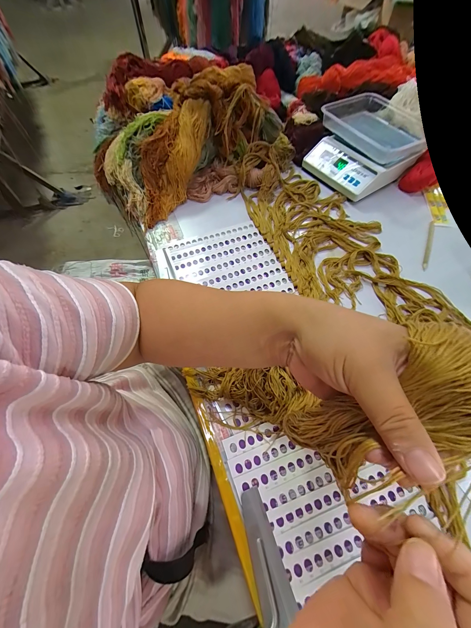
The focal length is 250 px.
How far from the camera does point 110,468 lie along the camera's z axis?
205mm

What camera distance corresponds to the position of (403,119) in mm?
623

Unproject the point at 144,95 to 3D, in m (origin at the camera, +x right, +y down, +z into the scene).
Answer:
(-0.250, -0.600, 0.679)

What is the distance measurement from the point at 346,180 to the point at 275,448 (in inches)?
23.94

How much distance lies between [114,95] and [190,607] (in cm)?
105.9

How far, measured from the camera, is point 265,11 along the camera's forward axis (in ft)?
4.19

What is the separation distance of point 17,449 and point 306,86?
3.351ft

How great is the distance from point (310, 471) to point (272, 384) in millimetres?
125

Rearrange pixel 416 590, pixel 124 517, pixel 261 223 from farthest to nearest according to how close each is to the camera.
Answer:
pixel 261 223 > pixel 124 517 > pixel 416 590

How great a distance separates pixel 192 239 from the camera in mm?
545

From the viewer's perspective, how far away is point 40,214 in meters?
1.47

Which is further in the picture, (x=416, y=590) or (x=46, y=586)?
(x=46, y=586)

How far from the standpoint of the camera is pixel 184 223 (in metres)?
0.57

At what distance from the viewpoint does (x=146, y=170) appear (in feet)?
1.80

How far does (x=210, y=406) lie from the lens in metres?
0.38

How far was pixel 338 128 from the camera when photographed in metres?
0.62

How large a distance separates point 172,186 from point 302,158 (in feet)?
1.16

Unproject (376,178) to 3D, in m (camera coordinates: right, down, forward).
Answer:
(0.327, -0.315, 0.573)

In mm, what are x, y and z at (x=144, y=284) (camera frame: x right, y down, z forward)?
(-103, -34, 281)

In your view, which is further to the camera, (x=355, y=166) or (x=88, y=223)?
(x=88, y=223)

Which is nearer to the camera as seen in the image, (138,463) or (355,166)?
(138,463)

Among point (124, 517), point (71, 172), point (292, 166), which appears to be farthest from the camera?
point (71, 172)

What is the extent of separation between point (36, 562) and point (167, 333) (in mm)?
176
